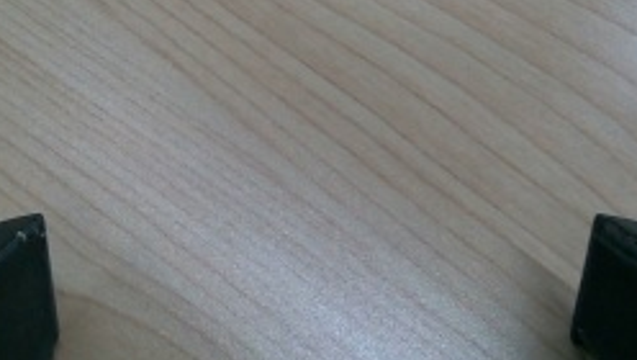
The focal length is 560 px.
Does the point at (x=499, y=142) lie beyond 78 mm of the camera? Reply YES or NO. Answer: YES.
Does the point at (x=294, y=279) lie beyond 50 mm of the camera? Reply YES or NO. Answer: YES.
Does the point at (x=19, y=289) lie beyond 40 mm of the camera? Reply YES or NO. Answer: YES.
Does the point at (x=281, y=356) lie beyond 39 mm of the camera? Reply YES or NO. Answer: YES.
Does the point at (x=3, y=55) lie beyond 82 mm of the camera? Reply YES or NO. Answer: YES.
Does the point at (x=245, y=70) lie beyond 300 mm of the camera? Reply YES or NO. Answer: NO.
